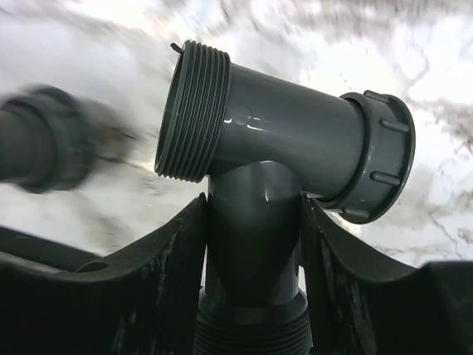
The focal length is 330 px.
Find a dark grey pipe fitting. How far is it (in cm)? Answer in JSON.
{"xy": [233, 116], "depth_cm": 12.2}
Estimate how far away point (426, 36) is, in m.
0.245
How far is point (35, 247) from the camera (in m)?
0.255
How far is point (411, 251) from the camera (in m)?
0.278
